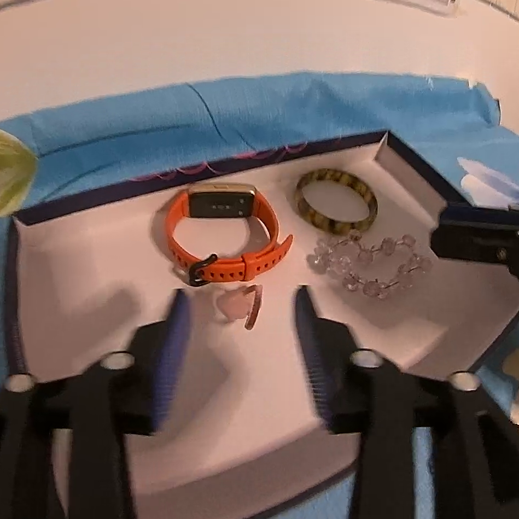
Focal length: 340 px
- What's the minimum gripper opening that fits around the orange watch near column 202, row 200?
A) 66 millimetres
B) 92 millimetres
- A) 66 millimetres
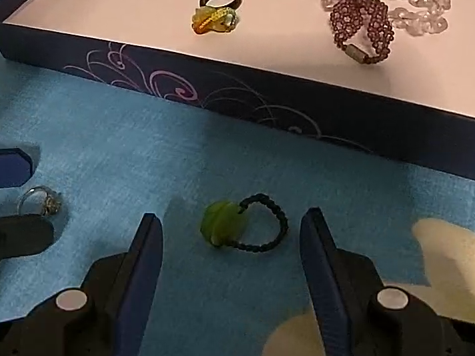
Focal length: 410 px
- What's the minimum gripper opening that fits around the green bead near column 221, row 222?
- 14 millimetres.
